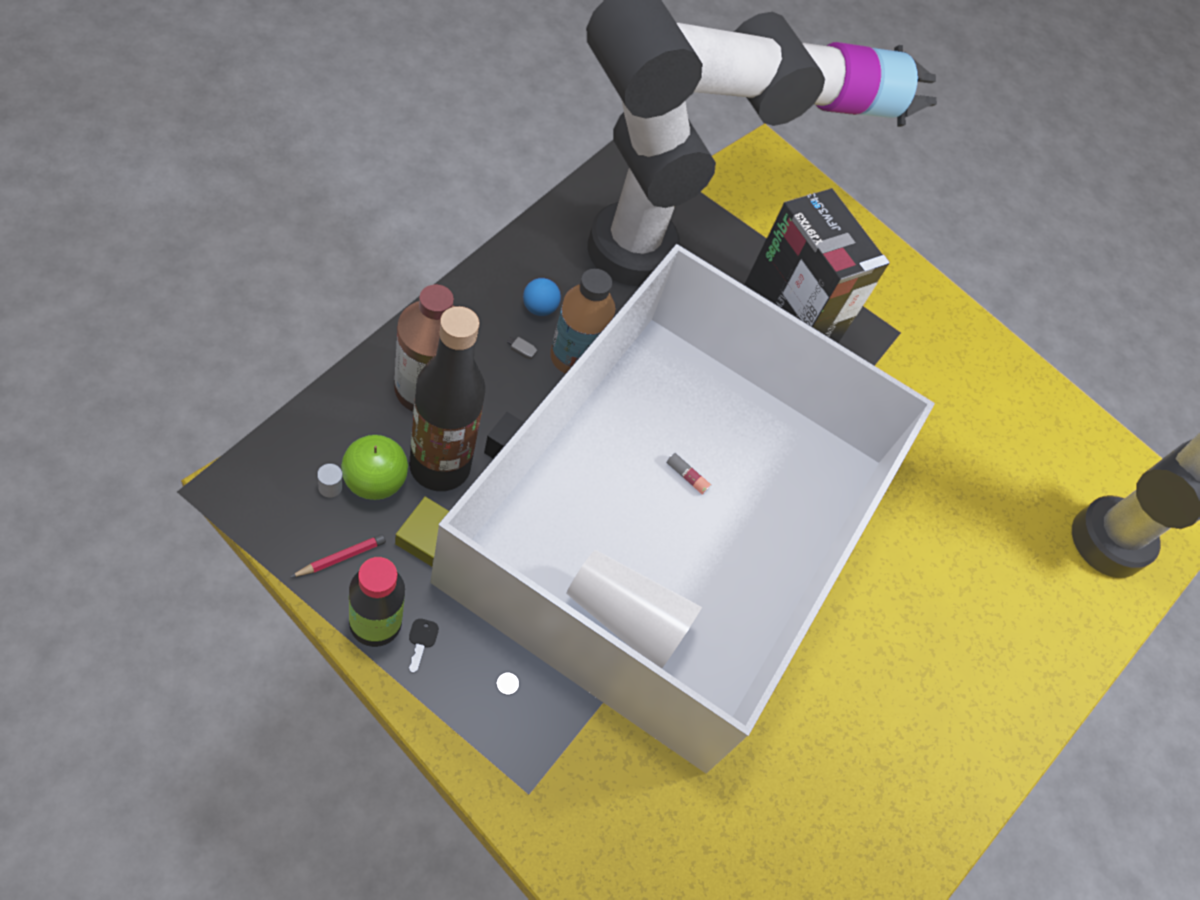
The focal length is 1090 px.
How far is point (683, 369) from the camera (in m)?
1.17
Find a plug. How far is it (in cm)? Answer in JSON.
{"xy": [522, 347], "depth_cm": 114.1}
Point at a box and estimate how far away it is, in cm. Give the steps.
Position in the image: (818, 263)
Opposite edges: (772, 227), (872, 289)
Apparent size = sqrt((872 - 772)^2 + (289 - 227)^2) = 118 px
True size ≈ 12.1 cm
Distance from the camera = focal length * true size / apparent size = 1090 * 12.1 / 118 = 111.8 cm
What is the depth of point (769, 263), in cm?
116.0
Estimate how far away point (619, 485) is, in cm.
108.4
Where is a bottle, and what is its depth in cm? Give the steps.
Position in the image: (582, 318)
Opposite edges: (563, 305), (598, 334)
Apparent size = sqrt((598 - 563)^2 + (334 - 305)^2) = 45 px
True size ≈ 4.5 cm
Distance from the camera = focal length * true size / apparent size = 1090 * 4.5 / 45 = 109.0 cm
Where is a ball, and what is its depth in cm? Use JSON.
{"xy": [541, 297], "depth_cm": 114.4}
